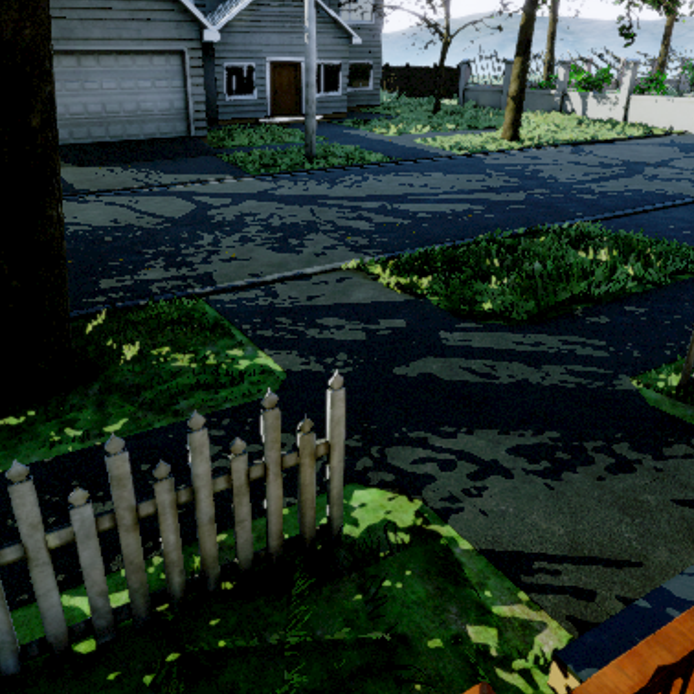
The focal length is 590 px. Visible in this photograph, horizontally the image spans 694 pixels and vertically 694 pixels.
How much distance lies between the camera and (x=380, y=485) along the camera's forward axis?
3.98m

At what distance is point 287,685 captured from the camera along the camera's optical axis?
267 cm

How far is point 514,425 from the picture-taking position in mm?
4665

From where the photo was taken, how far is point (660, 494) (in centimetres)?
393

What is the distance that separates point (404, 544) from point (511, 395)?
2020mm

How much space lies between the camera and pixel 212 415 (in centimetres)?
466

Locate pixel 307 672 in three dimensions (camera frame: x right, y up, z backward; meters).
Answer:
(-0.19, -1.46, -2.77)

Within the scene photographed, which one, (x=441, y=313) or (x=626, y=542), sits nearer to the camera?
(x=626, y=542)

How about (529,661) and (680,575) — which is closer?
(529,661)

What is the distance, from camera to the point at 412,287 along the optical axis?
7.42 m

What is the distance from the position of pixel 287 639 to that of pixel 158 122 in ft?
56.0

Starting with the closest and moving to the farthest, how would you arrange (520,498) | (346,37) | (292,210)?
(520,498) < (292,210) < (346,37)

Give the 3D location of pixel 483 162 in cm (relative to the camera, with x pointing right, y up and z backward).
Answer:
(382, 524, -1643)

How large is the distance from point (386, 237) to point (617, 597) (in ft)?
23.6

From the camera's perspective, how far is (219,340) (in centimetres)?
596

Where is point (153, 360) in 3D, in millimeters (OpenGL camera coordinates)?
(-1859, -113, -5538)

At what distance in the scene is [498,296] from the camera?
22.9 feet

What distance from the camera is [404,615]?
3066mm

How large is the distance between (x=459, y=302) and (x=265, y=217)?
16.9ft

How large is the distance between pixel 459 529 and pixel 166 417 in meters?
2.39

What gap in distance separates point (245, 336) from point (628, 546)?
12.7 ft

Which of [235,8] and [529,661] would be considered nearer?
[529,661]

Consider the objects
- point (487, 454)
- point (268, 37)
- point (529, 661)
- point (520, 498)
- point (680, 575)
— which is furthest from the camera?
point (268, 37)
